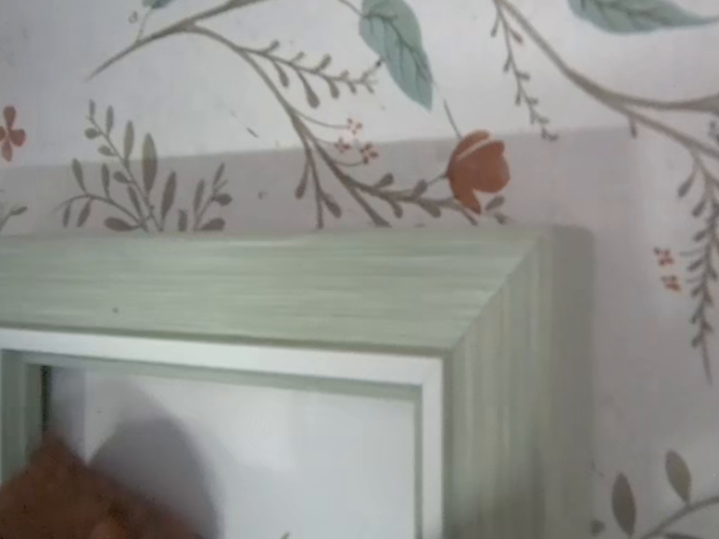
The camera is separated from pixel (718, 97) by 8.2 cm.
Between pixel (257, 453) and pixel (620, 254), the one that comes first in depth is pixel (620, 254).
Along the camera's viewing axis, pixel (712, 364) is 8.3 cm out.
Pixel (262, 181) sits 13.2 cm from the camera.
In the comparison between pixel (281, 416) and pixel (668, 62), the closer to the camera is pixel (668, 62).
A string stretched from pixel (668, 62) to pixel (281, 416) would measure 9.0 cm.
